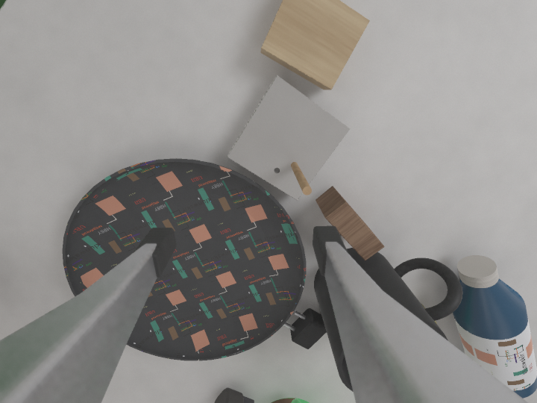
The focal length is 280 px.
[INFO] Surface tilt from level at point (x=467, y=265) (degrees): 90°
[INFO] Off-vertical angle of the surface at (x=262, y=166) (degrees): 90°
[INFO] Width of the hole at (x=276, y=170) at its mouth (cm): 0.5 cm
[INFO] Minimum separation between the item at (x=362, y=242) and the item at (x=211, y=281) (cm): 2.6 cm
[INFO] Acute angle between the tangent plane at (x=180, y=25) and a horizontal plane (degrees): 0°
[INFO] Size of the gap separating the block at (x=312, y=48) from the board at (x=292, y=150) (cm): 0.9 cm
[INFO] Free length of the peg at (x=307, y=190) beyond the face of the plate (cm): 6.3 cm
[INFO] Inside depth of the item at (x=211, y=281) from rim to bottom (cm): 1.9 cm
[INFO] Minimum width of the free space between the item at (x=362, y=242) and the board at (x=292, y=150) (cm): 2.0 cm
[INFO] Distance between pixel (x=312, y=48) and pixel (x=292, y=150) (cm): 7.3 cm
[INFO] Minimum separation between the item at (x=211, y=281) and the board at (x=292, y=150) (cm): 0.5 cm
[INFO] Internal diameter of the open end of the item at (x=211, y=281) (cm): 21.7 cm
